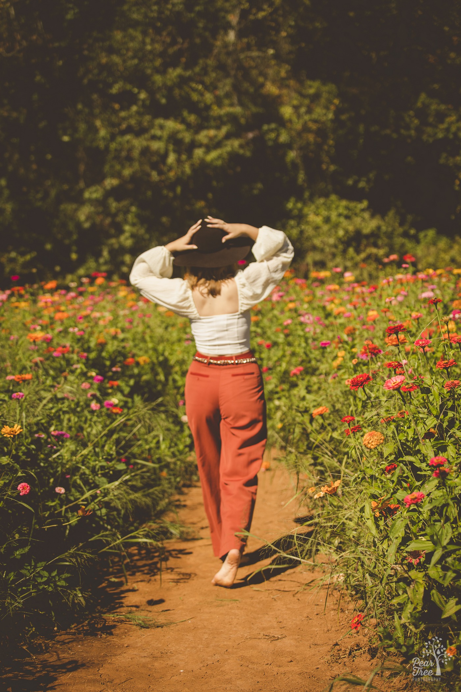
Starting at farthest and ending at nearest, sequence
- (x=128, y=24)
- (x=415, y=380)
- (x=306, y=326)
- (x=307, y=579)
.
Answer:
(x=128, y=24)
(x=306, y=326)
(x=307, y=579)
(x=415, y=380)

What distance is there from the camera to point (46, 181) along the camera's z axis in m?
11.4

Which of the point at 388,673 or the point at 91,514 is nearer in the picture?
the point at 388,673

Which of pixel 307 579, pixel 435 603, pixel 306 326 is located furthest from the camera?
pixel 306 326

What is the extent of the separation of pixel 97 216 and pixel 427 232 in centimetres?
808

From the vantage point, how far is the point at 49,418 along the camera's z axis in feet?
9.46

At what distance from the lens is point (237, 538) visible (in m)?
2.44

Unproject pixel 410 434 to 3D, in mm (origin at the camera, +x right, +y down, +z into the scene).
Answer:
(652, 319, 1824)

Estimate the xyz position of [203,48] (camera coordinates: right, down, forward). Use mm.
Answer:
(-603, -6595, 11195)

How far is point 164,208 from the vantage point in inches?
455

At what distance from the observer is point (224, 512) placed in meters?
2.52

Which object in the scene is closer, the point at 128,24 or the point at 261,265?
the point at 261,265

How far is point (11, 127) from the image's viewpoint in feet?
35.8

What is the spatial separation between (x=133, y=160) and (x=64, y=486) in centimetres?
948

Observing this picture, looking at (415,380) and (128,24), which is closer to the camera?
(415,380)

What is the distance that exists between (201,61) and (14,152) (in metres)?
4.51

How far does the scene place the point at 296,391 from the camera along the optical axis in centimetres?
355

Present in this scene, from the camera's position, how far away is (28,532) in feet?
7.32

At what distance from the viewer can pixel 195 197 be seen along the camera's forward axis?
38.2 feet

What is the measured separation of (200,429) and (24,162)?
420 inches

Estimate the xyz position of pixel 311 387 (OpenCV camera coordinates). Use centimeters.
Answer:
(54, 28, 337)

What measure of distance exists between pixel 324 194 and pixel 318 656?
12.2 meters

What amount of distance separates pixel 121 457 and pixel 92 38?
1095 centimetres
